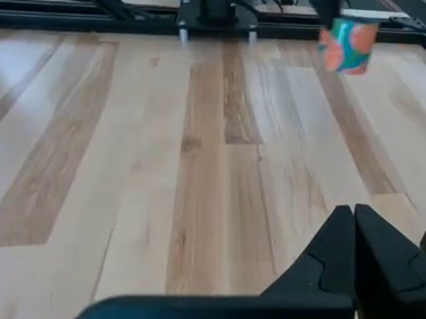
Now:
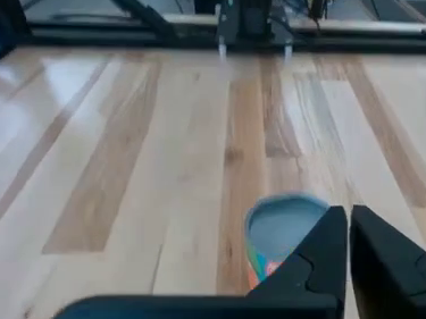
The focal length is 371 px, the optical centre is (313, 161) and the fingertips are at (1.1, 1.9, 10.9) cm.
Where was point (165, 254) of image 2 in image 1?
[113, 246]
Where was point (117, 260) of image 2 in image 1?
[60, 253]
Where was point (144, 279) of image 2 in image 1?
[91, 273]
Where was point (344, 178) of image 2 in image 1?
[305, 166]
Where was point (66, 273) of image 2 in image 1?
[2, 268]
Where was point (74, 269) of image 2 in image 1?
[11, 264]
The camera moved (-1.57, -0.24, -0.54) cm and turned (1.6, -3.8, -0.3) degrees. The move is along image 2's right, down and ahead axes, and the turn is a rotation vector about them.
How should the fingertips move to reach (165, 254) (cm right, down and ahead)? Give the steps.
Match in image 1: (113, 246)
Lens distortion: small
With the camera's turn undone = (113, 246) rotated by (-1.6, 3.8, 0.3) degrees = (142, 253)
Disparity in x = 142 − 165 = -23 px
Pixels from centre = 142 − 313 = -171 px
Depth = (focal length × move right − pixels from centre × move ahead) / disparity = (371 × (-1.57) − (-171) × (-0.54)) / (-23) = (-582.47 − 92.34) / (-23) = -674.81 / (-23) = 29.3 cm
Right of the camera = (x − centre x) × depth / focal length = (165 − 313) × 29.3 / 371 = -11.7 cm
Down from the camera = (y − centre y) × depth / focal length = (254 − 161) × 29.3 / 371 = 7.3 cm
From the fingertips = (right, down, depth) − fingertips = (-11.7, 7.3, 29.3) − (1.1, 1.9, 10.9) = (-12.8, 5.4, 18.4) cm
Between the fingers? no
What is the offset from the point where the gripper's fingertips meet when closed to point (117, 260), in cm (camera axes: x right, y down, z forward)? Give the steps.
Match in image 1: (60, 253)
Lens distortion: small
With the camera's turn undone = (60, 253) rotated by (-1.6, 3.8, 0.3) degrees = (92, 259)
Disparity in x = 92 − 117 = -25 px
Pixels from centre = 92 − 313 = -221 px
Depth = (focal length × move right − pixels from centre × move ahead) / disparity = (371 × (-1.57) − (-221) × (-0.54)) / (-25) = (-582.47 − 119.34) / (-25) = -701.81 / (-25) = 28.1 cm
Right of the camera = (x − centre x) × depth / focal length = (117 − 313) × 28.1 / 371 = -14.8 cm
Down from the camera = (y − centre y) × depth / focal length = (260 − 161) × 28.1 / 371 = 7.5 cm
From the fingertips = (right, down, depth) − fingertips = (-14.8, 7.5, 28.1) − (1.1, 1.9, 10.9) = (-15.9, 5.6, 17.2) cm
Between the fingers? no
